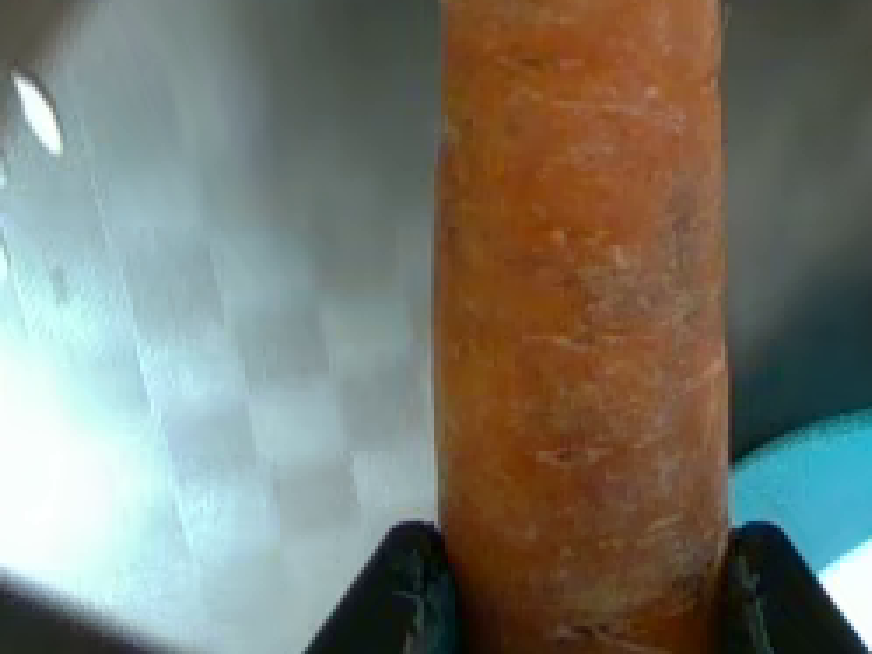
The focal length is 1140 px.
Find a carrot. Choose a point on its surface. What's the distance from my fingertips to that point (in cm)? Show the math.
Where the fingertips would meet: pixel (557, 589), depth ≈ 9.5 cm
Carrot: pixel (579, 169), depth ≈ 7.9 cm
Ahead = object depth - fingertip depth = 7.9 - 9.5 = -1.6 cm
Right of the fingertips ≈ 0.2 cm
Down from the fingertips ≈ -3.5 cm
Distance = √(ahead² + right² + down²) = √((-1.6)² + 0.2² + (-3.5)²) = 3.9 cm
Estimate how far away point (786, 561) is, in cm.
8.4
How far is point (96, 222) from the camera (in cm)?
15.1
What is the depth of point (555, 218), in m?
0.079
